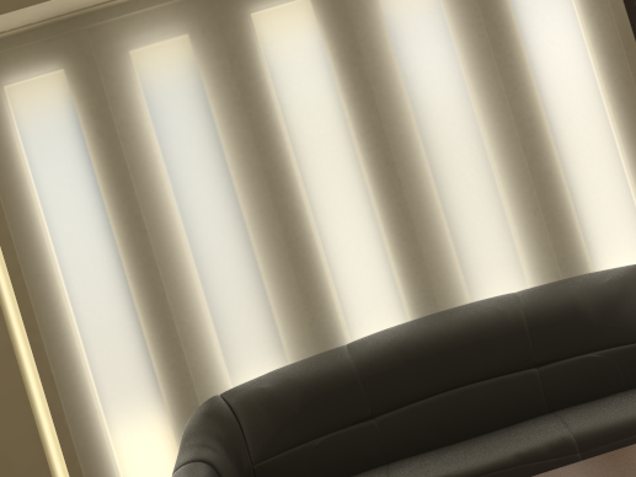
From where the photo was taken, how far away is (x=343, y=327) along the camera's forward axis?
4721 millimetres

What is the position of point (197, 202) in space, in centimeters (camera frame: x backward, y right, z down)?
(-477, -51, -16)

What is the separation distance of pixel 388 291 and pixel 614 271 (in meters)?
0.97

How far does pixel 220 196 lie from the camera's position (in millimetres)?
4763

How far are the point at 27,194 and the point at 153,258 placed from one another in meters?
0.60

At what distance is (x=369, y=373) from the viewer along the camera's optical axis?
14.1 ft

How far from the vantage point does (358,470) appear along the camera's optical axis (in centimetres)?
426

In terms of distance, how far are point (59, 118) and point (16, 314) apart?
90 centimetres

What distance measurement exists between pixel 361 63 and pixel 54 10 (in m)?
1.30

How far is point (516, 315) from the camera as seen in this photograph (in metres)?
4.31

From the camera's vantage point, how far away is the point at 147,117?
15.7 feet

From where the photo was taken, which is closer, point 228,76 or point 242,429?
point 242,429

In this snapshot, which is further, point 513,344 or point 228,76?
point 228,76

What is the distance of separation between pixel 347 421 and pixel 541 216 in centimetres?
124

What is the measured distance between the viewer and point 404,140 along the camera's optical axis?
15.5 ft

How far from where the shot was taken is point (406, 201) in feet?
15.5

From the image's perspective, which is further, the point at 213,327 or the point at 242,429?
the point at 213,327

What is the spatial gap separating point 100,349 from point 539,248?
1.94 metres

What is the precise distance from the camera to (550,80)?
4.69 m

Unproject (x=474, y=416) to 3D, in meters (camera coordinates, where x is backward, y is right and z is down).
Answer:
(-4.23, 0.61, 0.69)

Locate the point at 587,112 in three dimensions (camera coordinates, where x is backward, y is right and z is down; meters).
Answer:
(-4.68, 1.18, -0.55)
